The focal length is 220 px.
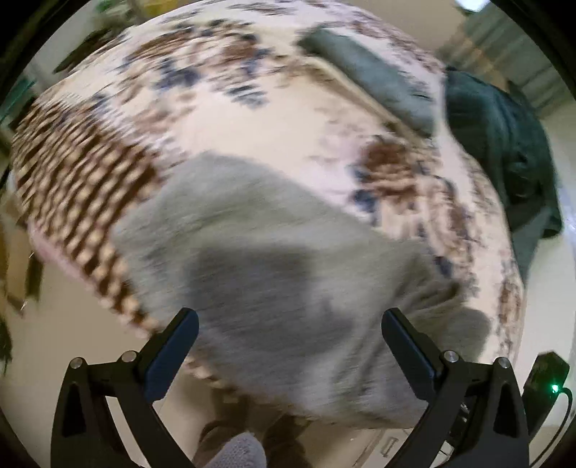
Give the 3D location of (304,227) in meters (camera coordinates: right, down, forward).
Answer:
(0.019, -0.020, 0.236)

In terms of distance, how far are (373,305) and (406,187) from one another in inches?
9.51

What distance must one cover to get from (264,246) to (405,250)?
0.199m

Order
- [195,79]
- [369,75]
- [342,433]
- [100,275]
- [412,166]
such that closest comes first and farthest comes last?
[100,275], [195,79], [369,75], [412,166], [342,433]

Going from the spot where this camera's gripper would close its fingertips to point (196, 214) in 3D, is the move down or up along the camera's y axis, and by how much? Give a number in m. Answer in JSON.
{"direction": "up", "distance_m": 0.064}

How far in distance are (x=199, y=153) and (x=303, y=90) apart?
0.225 m

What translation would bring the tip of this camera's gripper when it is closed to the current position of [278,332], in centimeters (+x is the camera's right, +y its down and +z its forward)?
(-0.7, 4.8, 7.1)

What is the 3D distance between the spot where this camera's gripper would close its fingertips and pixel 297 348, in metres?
0.099

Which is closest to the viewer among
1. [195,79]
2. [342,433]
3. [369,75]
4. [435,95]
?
[195,79]

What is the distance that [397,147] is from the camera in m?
0.375

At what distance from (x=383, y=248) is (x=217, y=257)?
0.668 feet

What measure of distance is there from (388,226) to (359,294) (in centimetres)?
13.7

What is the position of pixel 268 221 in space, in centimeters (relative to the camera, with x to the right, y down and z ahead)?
(-1.7, -2.5, 22.2)

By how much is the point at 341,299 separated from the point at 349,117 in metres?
0.318

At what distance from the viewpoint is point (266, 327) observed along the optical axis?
200 millimetres

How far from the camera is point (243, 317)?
0.195 metres

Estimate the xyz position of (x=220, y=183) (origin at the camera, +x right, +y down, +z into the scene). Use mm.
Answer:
(-64, -61, 204)

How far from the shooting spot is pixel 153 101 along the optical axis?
237 millimetres

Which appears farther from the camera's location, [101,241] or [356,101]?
[356,101]

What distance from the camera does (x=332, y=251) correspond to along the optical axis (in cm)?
24.4

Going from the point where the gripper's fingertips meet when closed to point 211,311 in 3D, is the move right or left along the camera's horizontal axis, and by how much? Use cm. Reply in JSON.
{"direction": "left", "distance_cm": 6.7}

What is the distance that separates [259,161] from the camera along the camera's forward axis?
10.52 inches

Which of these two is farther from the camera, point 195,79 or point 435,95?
point 435,95

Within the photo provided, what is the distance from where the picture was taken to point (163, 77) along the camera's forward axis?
0.822 feet

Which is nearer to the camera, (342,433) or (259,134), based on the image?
(259,134)

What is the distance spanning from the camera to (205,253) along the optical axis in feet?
0.640

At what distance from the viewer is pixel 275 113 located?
29.2cm
